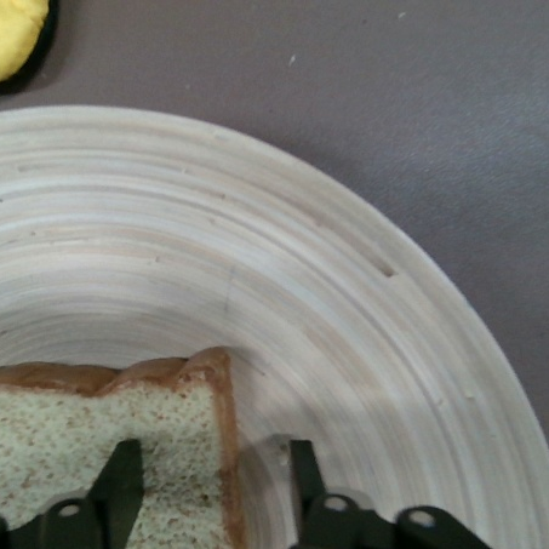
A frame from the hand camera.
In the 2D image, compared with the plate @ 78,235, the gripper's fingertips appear lower.
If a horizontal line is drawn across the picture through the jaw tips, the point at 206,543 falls below it.
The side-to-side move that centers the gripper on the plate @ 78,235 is 4.5 cm to the left.
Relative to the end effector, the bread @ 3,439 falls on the left.
